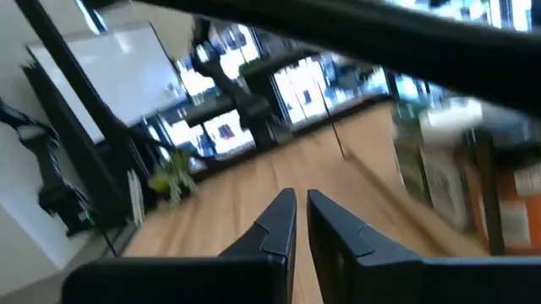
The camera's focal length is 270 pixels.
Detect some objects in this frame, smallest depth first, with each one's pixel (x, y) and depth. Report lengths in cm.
1. green plant: [172, 180], 68.6 cm
2. whiteboard: [129, 69], 301.9 cm

